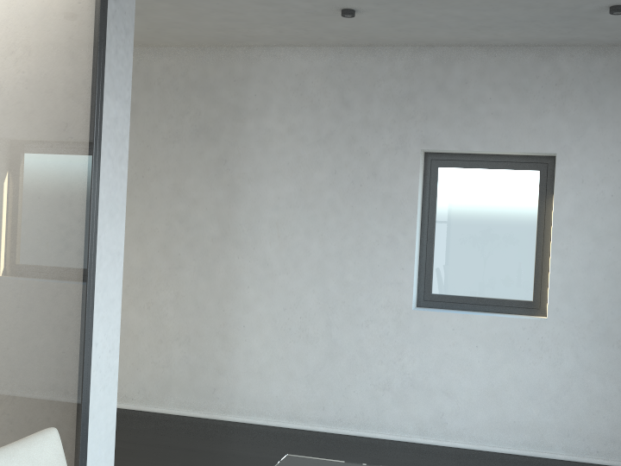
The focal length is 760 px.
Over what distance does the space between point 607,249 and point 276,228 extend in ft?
7.41

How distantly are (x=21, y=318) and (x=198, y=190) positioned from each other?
8.48 feet

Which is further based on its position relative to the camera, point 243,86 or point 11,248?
point 243,86

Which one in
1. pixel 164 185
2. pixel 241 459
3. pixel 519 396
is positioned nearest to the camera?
pixel 241 459

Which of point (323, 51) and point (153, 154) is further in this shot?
point (153, 154)

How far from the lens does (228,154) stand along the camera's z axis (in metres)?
5.59

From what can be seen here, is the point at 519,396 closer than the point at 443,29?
No

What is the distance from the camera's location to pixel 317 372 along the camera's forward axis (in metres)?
5.41

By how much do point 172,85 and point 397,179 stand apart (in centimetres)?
183

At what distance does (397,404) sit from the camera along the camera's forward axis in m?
5.25

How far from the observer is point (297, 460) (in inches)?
93.8

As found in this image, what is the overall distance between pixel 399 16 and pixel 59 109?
209 cm

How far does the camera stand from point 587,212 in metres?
4.89

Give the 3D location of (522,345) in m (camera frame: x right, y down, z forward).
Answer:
(1.41, 0.75, 5.01)

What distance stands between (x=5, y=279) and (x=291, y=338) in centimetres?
267

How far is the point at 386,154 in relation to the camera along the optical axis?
17.3 ft

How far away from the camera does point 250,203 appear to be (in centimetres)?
554

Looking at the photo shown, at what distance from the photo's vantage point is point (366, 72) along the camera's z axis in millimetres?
5299

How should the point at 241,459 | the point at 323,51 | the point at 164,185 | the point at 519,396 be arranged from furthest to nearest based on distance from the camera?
the point at 164,185, the point at 323,51, the point at 519,396, the point at 241,459

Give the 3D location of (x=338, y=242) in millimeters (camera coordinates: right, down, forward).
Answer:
(198, 63, 5359)

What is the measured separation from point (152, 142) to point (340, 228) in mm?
1574

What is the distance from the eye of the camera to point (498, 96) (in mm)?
5047

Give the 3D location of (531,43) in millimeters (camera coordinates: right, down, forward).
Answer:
(1440, -1233, 4909)
